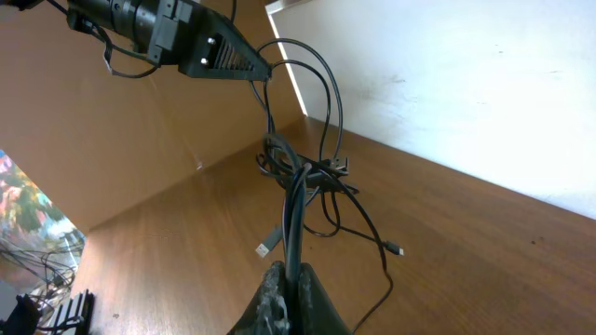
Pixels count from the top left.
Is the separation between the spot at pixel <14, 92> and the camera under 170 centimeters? Yep.
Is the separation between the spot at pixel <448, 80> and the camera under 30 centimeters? Nope.
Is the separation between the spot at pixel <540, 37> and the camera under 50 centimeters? Yep.
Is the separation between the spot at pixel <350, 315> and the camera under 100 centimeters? Yep.
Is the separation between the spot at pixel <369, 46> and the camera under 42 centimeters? Nope.
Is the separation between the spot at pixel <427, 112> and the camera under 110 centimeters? Yep.
